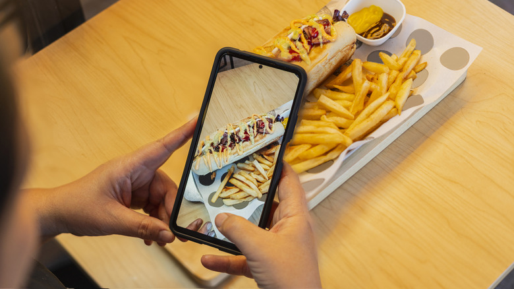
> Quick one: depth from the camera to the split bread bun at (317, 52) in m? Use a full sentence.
From the lens, the split bread bun at (317, 52) is about 0.61 meters away.
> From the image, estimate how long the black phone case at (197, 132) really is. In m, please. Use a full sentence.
The object referred to as the black phone case at (197, 132) is roughly 0.17 meters long.
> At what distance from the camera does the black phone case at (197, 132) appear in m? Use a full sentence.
The black phone case at (197, 132) appears at a camera distance of 0.50 meters.
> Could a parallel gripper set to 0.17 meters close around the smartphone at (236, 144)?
Yes
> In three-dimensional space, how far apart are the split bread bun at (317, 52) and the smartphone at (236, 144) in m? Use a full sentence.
The distance of the split bread bun at (317, 52) from the smartphone at (236, 144) is about 0.17 meters.
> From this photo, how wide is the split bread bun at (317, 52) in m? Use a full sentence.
To grasp the split bread bun at (317, 52), the gripper must open about 0.08 meters.
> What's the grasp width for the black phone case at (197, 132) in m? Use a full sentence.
Side to side, the width of the black phone case at (197, 132) is about 0.08 meters.
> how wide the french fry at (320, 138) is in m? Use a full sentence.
A gripper closing on the french fry at (320, 138) needs an opening of about 0.01 meters.
